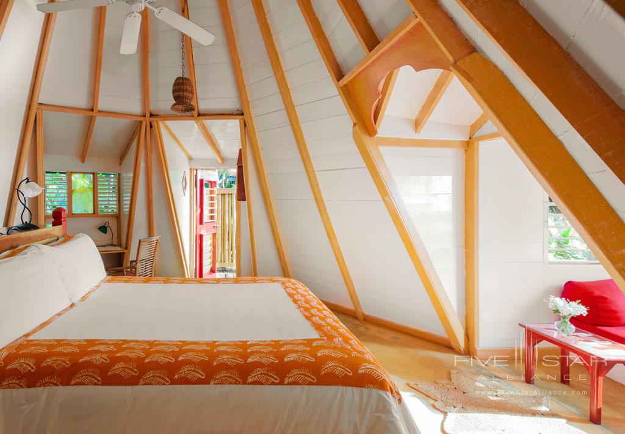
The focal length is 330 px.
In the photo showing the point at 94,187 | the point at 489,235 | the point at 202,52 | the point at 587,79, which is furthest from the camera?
the point at 94,187

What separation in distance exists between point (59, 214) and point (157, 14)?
1.81 m

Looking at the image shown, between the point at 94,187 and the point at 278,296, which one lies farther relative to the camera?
the point at 94,187

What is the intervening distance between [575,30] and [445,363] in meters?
2.67

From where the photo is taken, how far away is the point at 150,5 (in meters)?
2.32

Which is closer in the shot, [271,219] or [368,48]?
[368,48]

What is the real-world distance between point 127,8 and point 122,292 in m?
2.88

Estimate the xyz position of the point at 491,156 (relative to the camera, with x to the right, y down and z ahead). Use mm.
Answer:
(1576, -533, 2883)

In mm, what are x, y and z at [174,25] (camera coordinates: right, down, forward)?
(-1000, -1387, 2363)

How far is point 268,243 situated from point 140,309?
7.72 feet

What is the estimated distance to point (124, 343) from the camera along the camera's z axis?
1.40 metres

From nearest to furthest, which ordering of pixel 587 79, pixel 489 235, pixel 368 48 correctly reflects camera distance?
pixel 587 79
pixel 368 48
pixel 489 235

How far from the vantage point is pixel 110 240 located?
4.50 metres

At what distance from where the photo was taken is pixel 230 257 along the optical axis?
7098 mm

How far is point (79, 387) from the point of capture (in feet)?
3.84

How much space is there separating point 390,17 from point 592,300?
107 inches

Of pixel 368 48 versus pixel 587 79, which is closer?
pixel 587 79

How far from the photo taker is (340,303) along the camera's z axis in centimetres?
392

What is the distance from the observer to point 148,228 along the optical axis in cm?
439

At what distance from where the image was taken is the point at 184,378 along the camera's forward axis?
47.6 inches

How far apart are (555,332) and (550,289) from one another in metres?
0.63

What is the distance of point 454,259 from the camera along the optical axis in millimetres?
2996

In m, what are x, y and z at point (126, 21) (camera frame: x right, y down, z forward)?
(-1.37, -1.44, 2.40)
